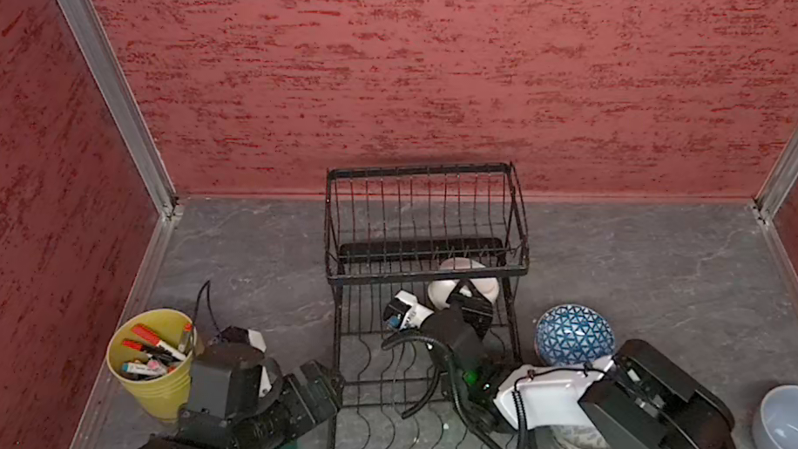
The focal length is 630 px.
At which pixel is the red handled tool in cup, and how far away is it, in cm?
(158, 351), 90.3 cm
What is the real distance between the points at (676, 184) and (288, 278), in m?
0.769
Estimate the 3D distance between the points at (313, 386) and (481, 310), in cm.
28.1
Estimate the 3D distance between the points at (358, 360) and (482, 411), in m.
0.300
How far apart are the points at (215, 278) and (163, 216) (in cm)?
25.8
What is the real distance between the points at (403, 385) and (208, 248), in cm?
47.8
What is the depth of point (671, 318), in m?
1.071
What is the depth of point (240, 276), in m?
1.120
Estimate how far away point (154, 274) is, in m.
1.152
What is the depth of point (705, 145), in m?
1.173
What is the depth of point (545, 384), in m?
0.678
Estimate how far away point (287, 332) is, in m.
1.044
